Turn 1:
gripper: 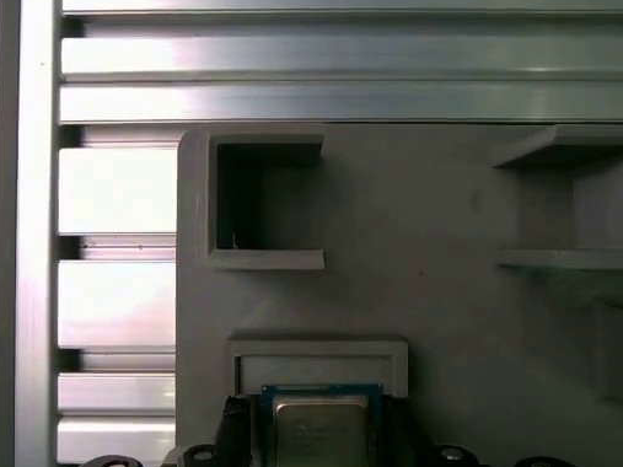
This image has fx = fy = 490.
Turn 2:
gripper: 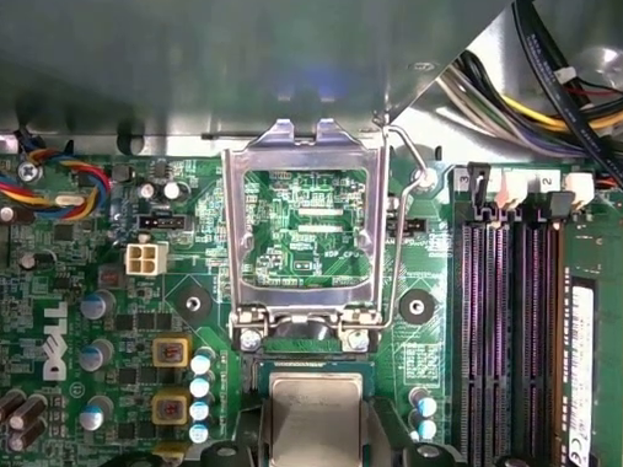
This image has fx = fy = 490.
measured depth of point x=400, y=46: 9 centimeters
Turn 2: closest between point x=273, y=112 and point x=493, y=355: Point x=273, y=112
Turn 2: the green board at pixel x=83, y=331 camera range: 16 centimeters
